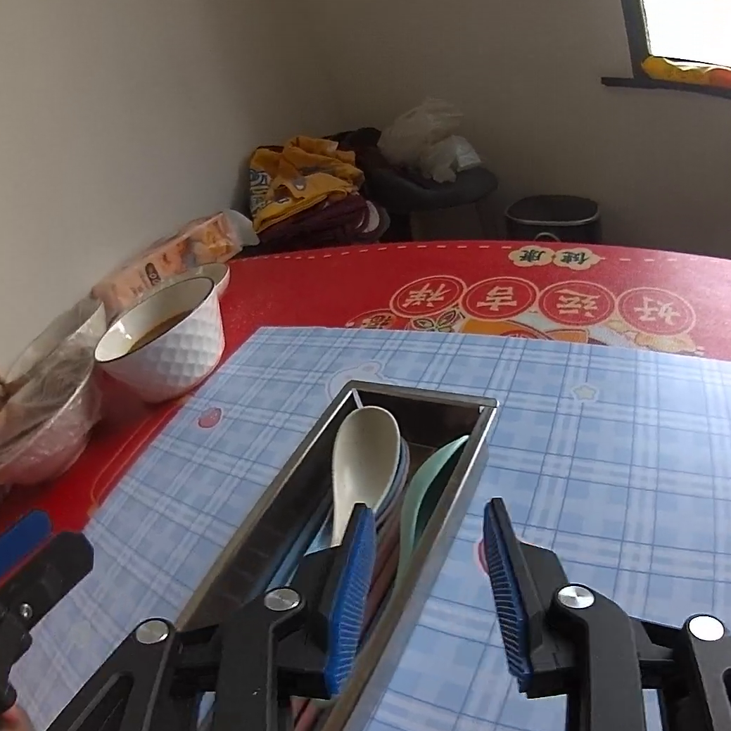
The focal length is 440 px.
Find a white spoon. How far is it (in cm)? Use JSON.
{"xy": [368, 440], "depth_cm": 23.2}
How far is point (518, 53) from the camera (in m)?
0.784
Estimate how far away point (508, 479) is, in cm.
23.6
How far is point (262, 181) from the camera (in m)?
0.798
